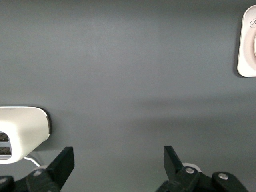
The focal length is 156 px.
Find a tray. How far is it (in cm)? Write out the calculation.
Location: (242, 52)
Opposite edges: (246, 10), (246, 77)
Size in pixels = 77 − 10 = 67 px
Actual size ≈ 21.1 cm
Depth = focal length × actual size ÷ size in pixels = 156 × 21.1 ÷ 67 = 49.1 cm
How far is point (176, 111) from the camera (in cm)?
56.0
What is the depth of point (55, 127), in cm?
58.1
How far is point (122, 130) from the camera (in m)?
0.579
